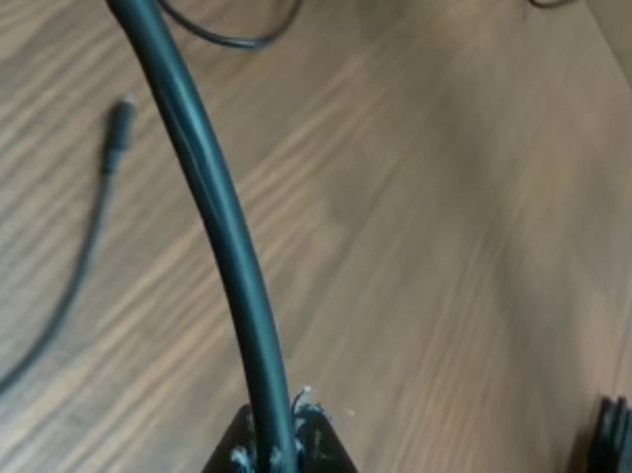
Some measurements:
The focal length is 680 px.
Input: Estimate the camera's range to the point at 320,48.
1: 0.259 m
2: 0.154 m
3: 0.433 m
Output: 3
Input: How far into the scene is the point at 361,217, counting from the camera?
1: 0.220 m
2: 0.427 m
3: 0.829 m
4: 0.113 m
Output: 2
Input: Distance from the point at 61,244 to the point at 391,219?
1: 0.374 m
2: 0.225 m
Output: 2
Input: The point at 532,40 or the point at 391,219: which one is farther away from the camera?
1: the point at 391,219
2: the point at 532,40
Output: 2
